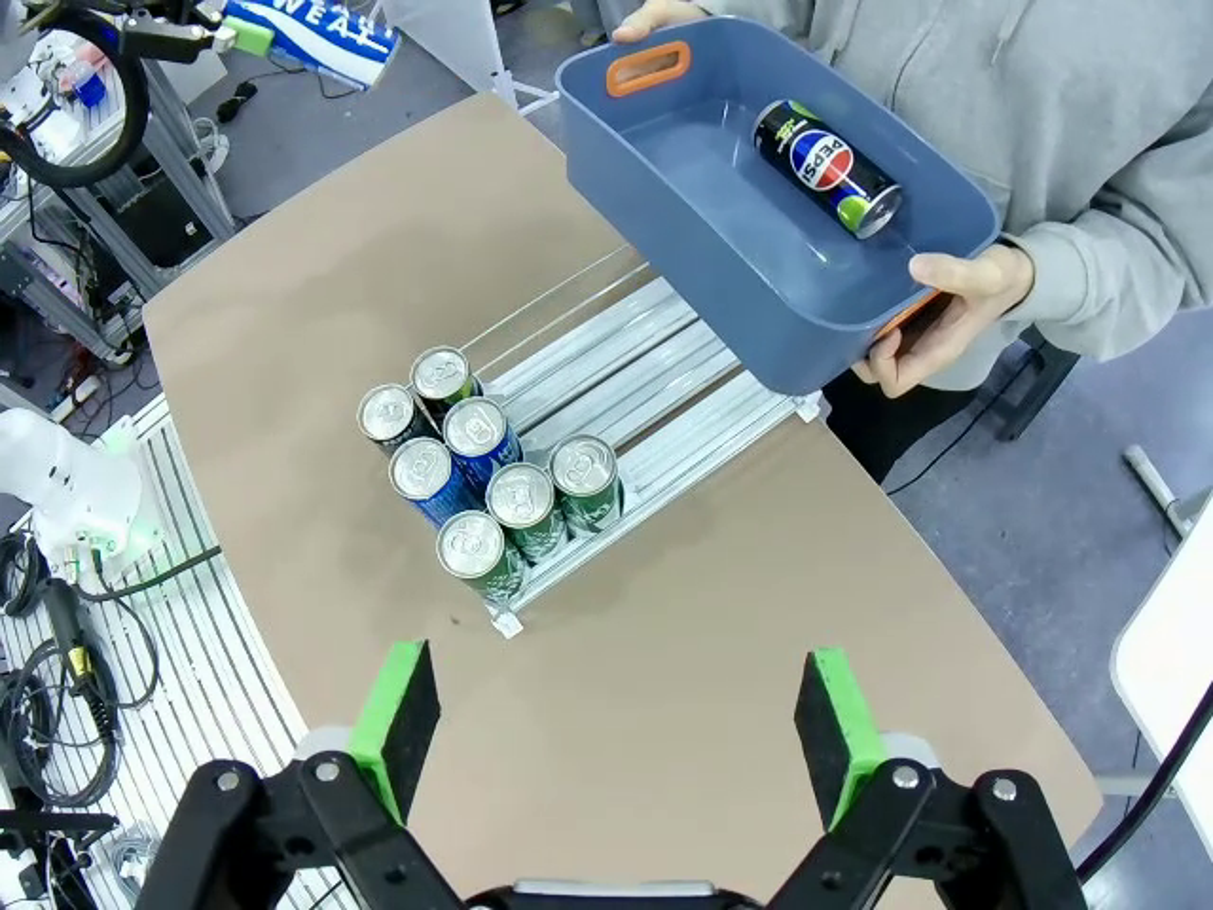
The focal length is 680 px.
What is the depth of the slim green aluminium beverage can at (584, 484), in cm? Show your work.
Physical size ≈ 4.4 cm
Opposite edges: (561, 492), (617, 475)
Size in the image = √((617 - 561)² + (492 - 475)²) = 59 px
Distance = focal length × physical size / size in the image = 680 × 4.4 / 59 = 50.7 cm
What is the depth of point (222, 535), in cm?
66.4
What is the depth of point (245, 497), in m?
0.68
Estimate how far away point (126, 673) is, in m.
0.74
